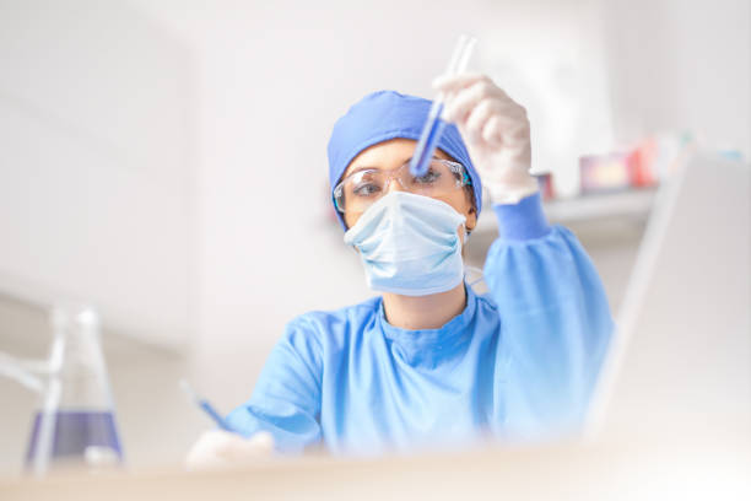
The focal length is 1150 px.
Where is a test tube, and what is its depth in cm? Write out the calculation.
Pixel: (437, 109)
Opposite edges: (414, 174), (468, 36)
Size in pixels = √((468 - 414)² + (174 - 36)²) = 148 px
Physical size ≈ 15.3 cm
Distance = focal length × physical size / size in pixels = 1150 × 15.3 / 148 = 118.9 cm
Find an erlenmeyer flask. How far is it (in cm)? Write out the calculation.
Pixel: (75, 399)
Opposite edges: (71, 464), (79, 308)
Size in pixels = √((79 - 71)² + (464 - 308)²) = 156 px
Physical size ≈ 15.0 cm
Distance = focal length × physical size / size in pixels = 1150 × 15.0 / 156 = 110.6 cm
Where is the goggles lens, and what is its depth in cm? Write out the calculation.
Pixel: (381, 181)
Opposite edges: (334, 194), (465, 173)
Size in pixels = √((465 - 334)² + (194 - 173)²) = 133 px
Physical size ≈ 14.4 cm
Distance = focal length × physical size / size in pixels = 1150 × 14.4 / 133 = 124.5 cm
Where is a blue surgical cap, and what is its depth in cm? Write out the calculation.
Pixel: (387, 127)
Opposite edges: (334, 128), (463, 141)
Size in pixels = √((463 - 334)² + (141 - 128)²) = 130 px
Physical size ≈ 14.2 cm
Distance = focal length × physical size / size in pixels = 1150 × 14.2 / 130 = 125.6 cm
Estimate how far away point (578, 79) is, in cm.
165.4
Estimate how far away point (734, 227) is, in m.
0.912
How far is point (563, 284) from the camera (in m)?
1.087
